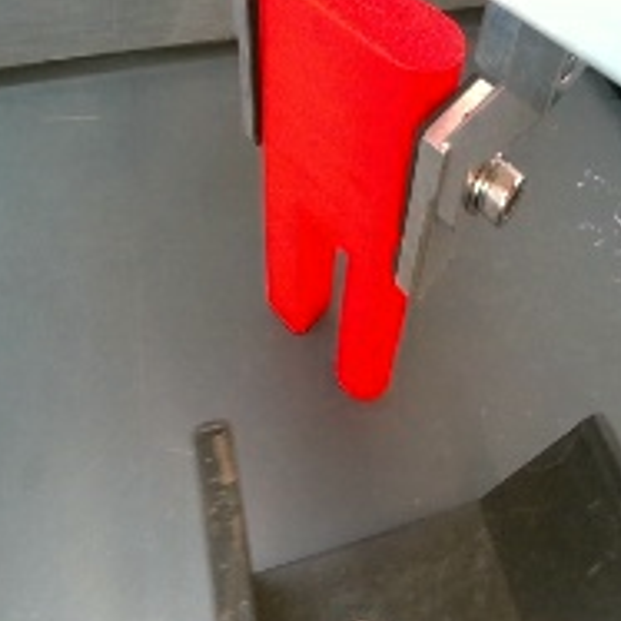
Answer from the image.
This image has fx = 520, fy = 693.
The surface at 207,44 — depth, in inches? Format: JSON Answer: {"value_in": 10.8}
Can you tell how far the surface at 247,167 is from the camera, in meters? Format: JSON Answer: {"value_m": 0.237}
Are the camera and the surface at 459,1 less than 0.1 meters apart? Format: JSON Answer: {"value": false}
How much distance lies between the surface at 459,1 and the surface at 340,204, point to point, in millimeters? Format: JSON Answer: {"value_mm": 211}
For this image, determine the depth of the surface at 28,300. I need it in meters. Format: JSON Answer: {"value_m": 0.199}
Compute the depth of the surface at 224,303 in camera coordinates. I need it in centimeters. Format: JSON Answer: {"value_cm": 20.1}
